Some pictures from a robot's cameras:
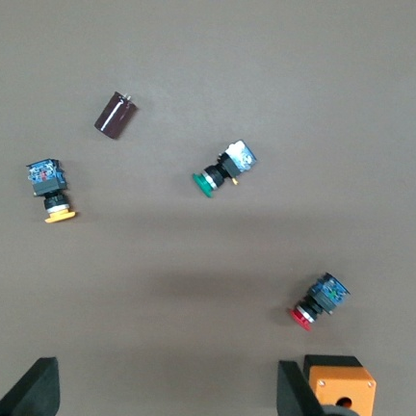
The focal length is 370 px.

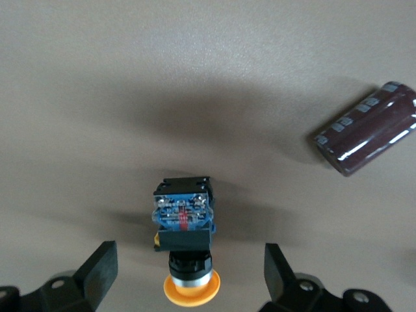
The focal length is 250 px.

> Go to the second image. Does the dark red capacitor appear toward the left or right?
right
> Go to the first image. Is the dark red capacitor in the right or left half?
left
